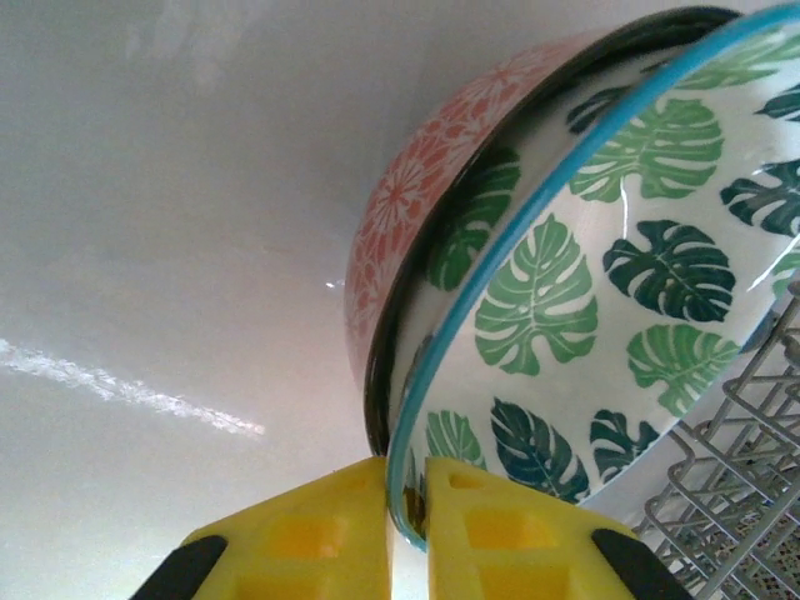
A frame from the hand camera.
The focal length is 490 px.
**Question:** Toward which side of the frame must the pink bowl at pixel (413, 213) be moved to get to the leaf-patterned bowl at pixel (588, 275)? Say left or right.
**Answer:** Right

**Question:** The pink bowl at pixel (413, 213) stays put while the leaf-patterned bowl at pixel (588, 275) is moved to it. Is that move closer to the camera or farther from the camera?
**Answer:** Closer

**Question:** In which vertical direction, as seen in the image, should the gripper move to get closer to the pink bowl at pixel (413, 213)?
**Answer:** Up

